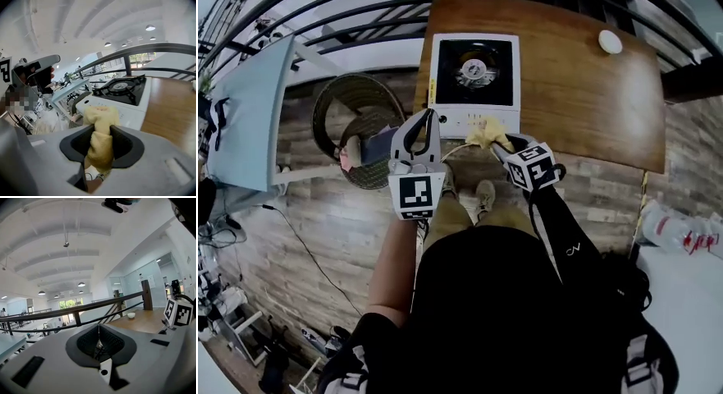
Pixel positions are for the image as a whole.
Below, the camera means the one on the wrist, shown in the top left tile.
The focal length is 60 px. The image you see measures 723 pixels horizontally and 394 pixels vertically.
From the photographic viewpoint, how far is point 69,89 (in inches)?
39.92

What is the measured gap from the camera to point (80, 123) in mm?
711

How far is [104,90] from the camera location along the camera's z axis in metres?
0.277

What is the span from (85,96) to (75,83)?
1.985ft

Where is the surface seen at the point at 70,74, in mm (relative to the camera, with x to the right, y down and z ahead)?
(-891, -741, 1653)

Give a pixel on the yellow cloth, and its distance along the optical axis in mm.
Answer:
(100,125), 92 mm

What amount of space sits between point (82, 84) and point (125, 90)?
1026mm

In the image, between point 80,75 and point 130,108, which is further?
point 80,75

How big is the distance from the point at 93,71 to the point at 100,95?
548.7 centimetres

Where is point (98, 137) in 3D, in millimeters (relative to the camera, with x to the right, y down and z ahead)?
(-1, 64, 83)

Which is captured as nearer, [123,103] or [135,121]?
[135,121]

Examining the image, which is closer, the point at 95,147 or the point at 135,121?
the point at 95,147

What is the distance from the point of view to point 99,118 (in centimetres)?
9.8

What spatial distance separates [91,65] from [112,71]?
0.454m

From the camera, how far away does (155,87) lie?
26.2 centimetres

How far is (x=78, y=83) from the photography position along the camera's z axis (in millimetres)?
1080

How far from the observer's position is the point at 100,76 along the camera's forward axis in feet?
17.442

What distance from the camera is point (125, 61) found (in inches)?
21.80
